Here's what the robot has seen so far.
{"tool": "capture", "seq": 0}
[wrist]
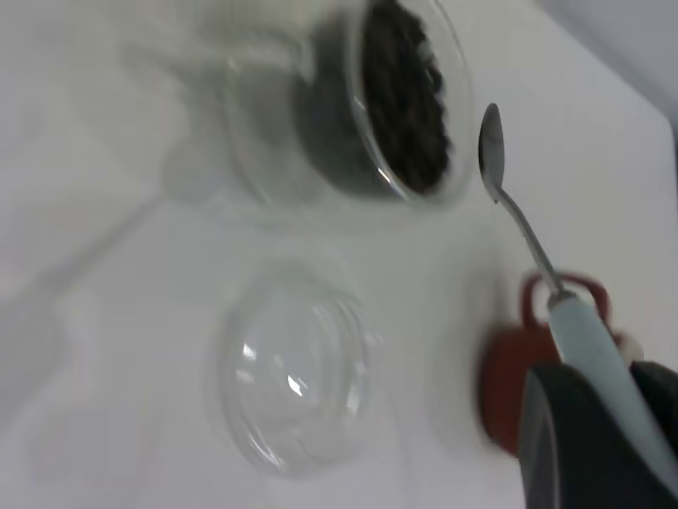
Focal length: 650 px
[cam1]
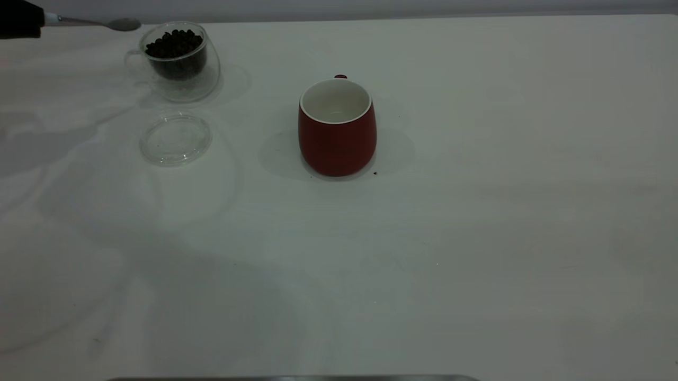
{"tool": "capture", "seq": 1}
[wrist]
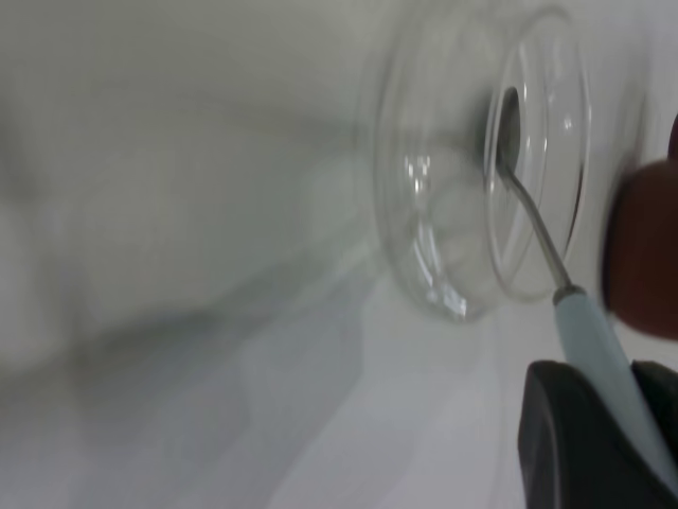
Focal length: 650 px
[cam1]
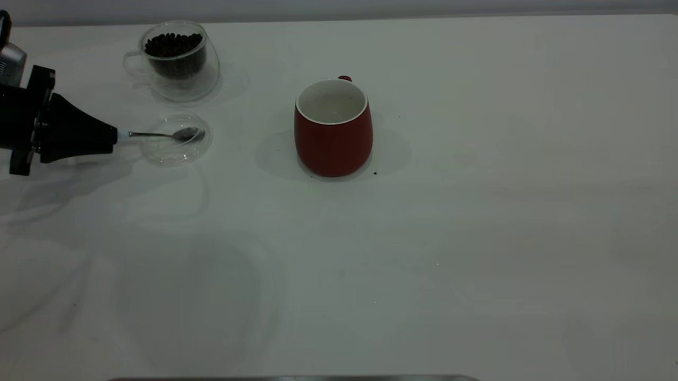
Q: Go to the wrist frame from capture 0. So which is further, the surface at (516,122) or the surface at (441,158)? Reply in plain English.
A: Between the surface at (516,122) and the surface at (441,158), the one lying at greater depth is the surface at (516,122).
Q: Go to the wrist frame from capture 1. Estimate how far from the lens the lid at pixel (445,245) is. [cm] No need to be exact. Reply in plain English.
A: The lid at pixel (445,245) has a depth from the camera of 19 centimetres.
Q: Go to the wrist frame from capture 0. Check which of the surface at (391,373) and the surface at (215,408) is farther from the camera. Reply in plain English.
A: Looking at the surface at (391,373) and the surface at (215,408), the one further back is the surface at (391,373).
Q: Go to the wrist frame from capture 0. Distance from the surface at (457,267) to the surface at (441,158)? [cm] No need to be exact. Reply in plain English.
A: Straight-line distance, the surface at (441,158) to the surface at (457,267): 15 centimetres.
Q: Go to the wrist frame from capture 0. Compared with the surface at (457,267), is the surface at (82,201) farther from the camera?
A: No.
